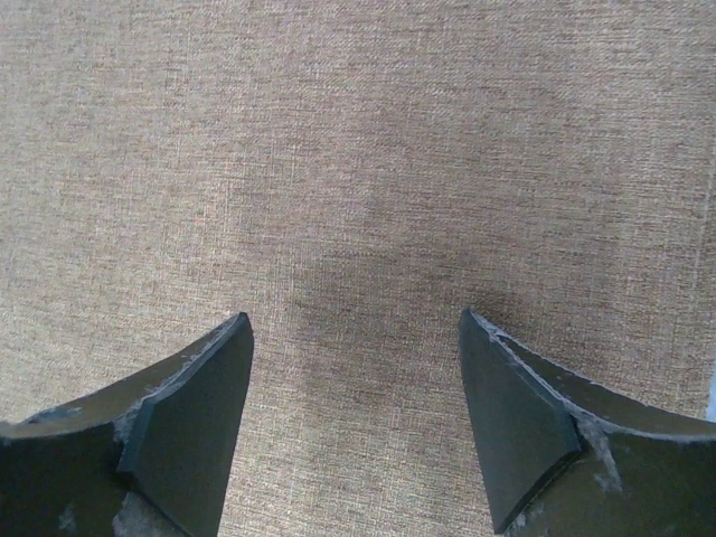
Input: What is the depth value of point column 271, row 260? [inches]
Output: I'd estimate 7 inches.
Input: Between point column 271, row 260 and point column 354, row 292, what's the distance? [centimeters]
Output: ~3 centimeters
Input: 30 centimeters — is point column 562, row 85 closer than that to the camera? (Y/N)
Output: Y
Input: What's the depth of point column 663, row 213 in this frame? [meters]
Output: Somewhere near 0.14 meters.
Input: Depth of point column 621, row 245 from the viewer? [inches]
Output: It's about 6 inches away.
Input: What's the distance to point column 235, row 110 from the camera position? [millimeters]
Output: Its depth is about 178 millimeters.
